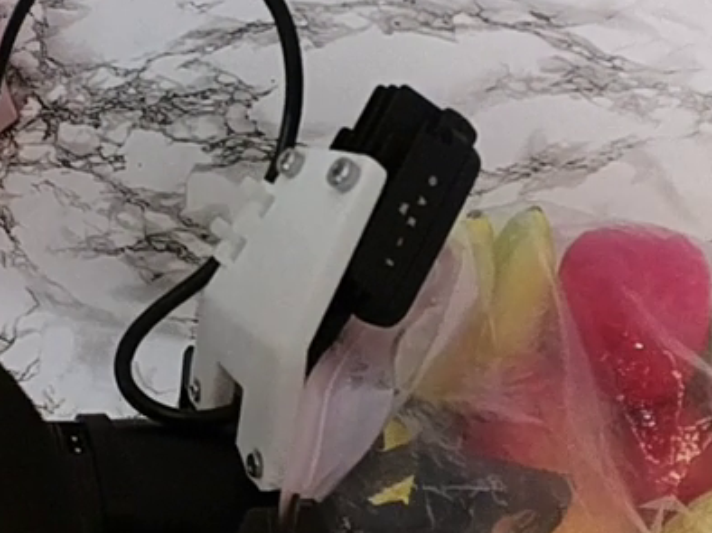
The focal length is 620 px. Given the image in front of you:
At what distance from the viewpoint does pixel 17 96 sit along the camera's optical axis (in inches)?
15.87

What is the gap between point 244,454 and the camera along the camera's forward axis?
131 millimetres

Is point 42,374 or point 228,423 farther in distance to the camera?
point 42,374

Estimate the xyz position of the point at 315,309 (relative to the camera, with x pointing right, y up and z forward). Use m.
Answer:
(-0.008, -0.009, 0.128)

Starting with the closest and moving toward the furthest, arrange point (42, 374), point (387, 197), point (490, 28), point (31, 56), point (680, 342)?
point (387, 197), point (680, 342), point (42, 374), point (490, 28), point (31, 56)

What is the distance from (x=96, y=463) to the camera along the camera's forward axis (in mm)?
113

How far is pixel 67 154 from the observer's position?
0.382m

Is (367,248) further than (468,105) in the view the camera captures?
No

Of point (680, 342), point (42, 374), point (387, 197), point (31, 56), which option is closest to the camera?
point (387, 197)

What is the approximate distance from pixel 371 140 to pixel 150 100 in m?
0.290

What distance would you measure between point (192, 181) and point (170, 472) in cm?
26.9

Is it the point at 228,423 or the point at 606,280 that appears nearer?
the point at 228,423

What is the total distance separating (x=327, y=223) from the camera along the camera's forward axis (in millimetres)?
133

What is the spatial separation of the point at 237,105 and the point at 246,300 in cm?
26.6

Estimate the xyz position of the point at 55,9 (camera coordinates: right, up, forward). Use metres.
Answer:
(-0.237, 0.205, 0.426)

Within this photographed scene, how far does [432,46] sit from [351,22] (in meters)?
0.057

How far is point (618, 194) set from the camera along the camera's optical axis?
1.097 feet

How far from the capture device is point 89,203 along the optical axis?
14.49 inches

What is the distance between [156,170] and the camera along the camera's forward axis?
0.370m

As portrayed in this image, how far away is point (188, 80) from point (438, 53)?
16.4cm

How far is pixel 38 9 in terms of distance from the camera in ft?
1.410

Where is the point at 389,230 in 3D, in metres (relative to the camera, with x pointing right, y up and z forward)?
(0.007, 0.008, 0.138)

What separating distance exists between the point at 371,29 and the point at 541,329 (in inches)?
9.15
